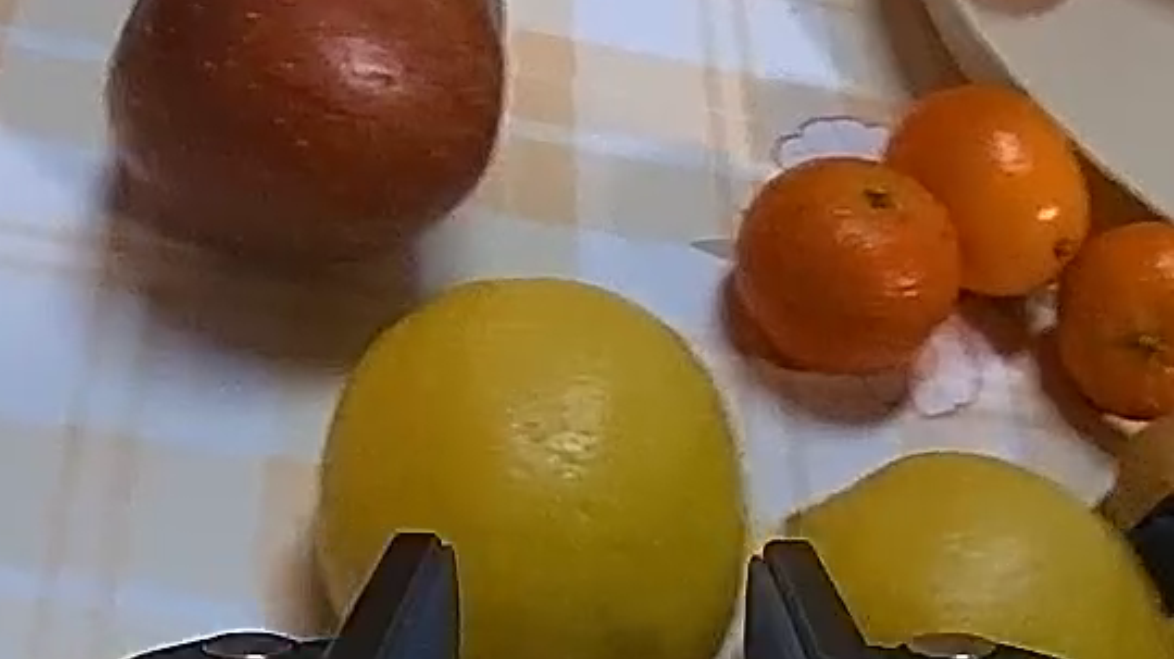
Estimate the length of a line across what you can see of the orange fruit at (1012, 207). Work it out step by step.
Real span ≈ 3.9 cm
Edge pixels: (941, 90), (1055, 277)
Span in the image = sqrt((1055 - 941)^2 + (277 - 90)^2) = 219 px
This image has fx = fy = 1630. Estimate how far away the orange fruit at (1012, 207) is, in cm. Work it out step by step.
Distance from the camera = focal length * real span / span in the image = 1630 * 3.9 / 219 = 29.0 cm
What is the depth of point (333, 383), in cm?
24.5
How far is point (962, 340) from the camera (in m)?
0.289
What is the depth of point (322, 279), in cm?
25.7
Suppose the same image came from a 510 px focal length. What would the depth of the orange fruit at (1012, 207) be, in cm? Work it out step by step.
Distance from the camera = focal length * real span / span in the image = 510 * 3.9 / 219 = 9.1 cm
